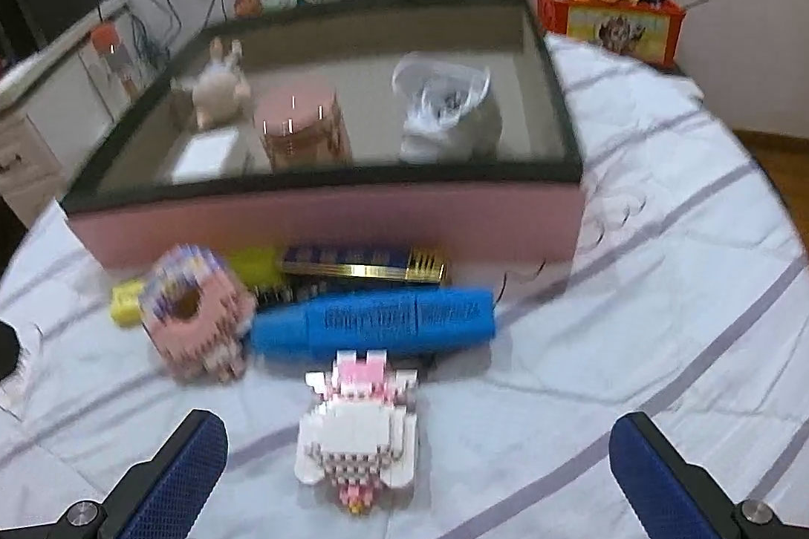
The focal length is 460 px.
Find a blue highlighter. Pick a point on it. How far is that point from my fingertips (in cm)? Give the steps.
Where the fingertips would meet: pixel (418, 413), depth: about 12.9 cm
Blue highlighter: pixel (417, 318), depth: about 17.7 cm
Forward = object depth - fingertip depth = 17.7 - 12.9 = 4.8 cm
Right of the fingertips: about 0.0 cm
Down from the fingertips: about -2.4 cm
Total distance = sqrt(forward^2 + right^2 + down^2) = sqrt(4.8^2 + 0.0^2 + (-2.4)^2) = 5.4 cm
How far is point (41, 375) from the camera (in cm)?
20.2
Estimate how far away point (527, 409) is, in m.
0.17
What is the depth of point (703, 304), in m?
0.18
